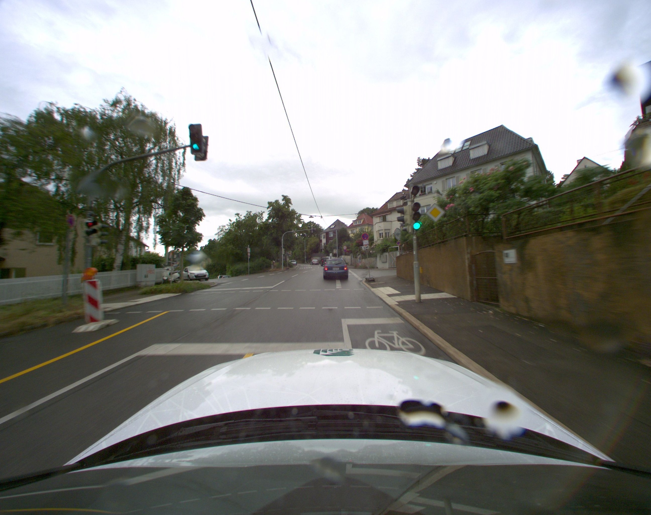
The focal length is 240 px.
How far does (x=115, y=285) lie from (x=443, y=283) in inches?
661

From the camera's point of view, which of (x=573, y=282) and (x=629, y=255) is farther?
(x=573, y=282)

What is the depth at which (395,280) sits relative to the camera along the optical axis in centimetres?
1362

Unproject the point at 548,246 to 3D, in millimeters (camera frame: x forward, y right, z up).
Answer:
(4562, 4087, 185)

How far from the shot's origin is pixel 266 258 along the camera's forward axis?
46.7 meters

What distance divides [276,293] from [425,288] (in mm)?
6218

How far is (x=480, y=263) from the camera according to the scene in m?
7.24

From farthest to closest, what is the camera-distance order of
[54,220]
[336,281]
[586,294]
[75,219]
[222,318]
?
[336,281] → [75,219] → [54,220] → [222,318] → [586,294]

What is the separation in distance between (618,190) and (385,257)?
955 inches

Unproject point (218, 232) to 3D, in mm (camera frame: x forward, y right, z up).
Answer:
(71395, -32824, 6798)

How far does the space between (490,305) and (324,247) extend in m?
69.4

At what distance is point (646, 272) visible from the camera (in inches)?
124

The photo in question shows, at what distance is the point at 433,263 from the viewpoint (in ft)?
31.9

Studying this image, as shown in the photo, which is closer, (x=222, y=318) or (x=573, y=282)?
(x=573, y=282)

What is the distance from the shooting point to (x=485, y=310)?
19.3ft

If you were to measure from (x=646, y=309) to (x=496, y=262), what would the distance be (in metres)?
2.93

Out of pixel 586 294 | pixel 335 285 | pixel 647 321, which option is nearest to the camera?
pixel 647 321

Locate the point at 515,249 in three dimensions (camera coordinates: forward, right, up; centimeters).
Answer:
(541, 411, 15)

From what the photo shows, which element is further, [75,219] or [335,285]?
[335,285]

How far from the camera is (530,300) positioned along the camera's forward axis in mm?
5023

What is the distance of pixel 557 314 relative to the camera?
441cm

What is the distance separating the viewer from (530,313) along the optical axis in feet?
16.6

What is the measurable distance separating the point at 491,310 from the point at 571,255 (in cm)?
222
